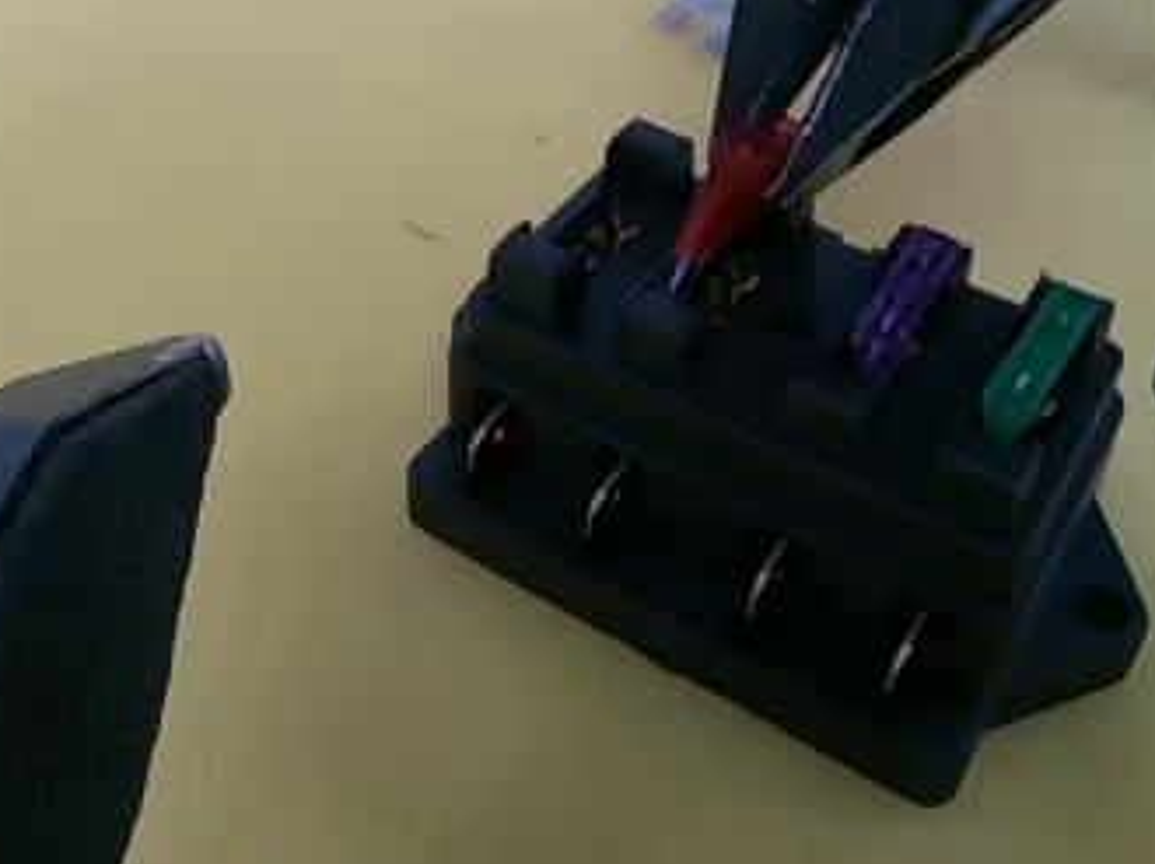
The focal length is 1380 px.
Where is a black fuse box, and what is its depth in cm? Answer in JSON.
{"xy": [810, 529], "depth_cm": 12.7}
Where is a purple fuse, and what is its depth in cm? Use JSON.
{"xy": [925, 260], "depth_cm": 13.3}
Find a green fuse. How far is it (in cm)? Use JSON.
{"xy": [1020, 390], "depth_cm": 12.2}
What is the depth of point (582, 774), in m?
0.132
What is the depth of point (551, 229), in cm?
14.6
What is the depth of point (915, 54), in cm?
13.1
